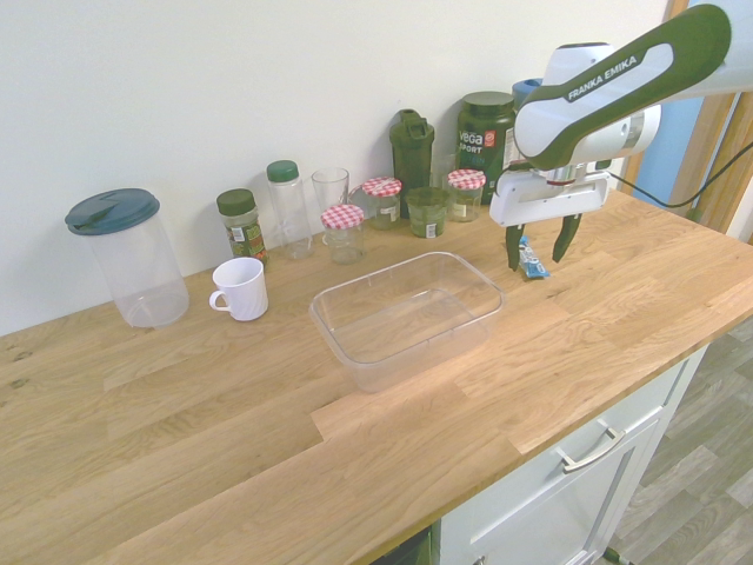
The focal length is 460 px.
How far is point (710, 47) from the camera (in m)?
0.374
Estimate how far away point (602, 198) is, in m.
0.751
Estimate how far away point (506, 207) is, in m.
0.705
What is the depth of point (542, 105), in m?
0.532
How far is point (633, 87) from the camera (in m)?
0.433
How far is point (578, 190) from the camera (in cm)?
73.2
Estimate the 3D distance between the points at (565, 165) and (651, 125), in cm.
10.9
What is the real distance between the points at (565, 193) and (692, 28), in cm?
35.6
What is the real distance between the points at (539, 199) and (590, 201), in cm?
9.9
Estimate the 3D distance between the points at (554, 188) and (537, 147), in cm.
18.9
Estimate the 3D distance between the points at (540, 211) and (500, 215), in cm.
7.1
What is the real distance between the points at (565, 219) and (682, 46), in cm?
40.4
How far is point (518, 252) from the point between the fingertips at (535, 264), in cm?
6.4
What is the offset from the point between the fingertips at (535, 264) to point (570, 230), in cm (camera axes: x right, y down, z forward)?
4.5, -5.6, -3.6
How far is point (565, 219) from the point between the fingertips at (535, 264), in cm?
9.1
